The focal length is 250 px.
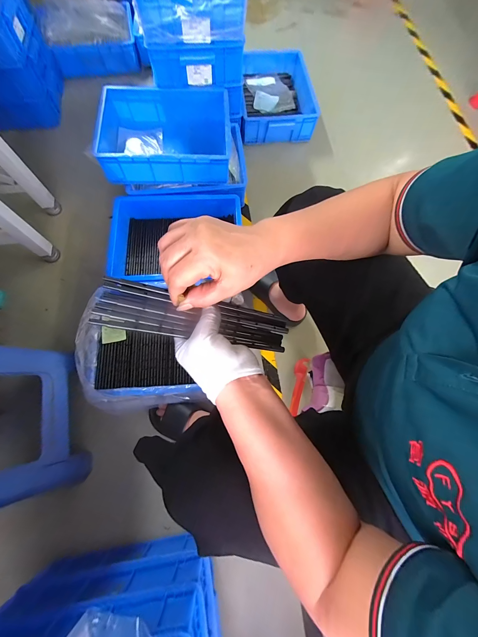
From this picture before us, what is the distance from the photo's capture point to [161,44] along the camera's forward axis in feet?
2.517

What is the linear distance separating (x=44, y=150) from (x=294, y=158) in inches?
43.42

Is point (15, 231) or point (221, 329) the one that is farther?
point (15, 231)

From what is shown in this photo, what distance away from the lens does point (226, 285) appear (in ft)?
0.823

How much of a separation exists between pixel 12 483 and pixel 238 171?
1.011 m

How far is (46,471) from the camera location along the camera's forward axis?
54.1 cm

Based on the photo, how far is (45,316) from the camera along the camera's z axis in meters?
0.789

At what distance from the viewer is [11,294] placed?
0.813 meters

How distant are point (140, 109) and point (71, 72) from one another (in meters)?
0.551

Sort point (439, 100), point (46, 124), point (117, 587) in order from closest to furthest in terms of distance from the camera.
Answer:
point (117, 587)
point (46, 124)
point (439, 100)

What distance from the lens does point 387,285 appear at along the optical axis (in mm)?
432

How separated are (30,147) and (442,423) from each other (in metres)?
1.585

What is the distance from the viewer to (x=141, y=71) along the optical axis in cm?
120.4

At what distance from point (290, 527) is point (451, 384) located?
183 mm

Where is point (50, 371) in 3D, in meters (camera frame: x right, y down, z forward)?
(-0.461, 0.130, 0.612)

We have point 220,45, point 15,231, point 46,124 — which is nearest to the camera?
point 15,231

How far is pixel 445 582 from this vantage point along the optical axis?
148mm

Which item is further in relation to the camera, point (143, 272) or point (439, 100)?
point (439, 100)

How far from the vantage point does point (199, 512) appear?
10.75 inches

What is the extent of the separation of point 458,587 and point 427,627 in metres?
0.028

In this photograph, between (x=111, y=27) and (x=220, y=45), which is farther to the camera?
(x=111, y=27)

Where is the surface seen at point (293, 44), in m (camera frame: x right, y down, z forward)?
(0.349, -1.753, 1.605)

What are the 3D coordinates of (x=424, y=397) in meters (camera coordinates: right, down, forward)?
(0.152, 0.064, 0.205)
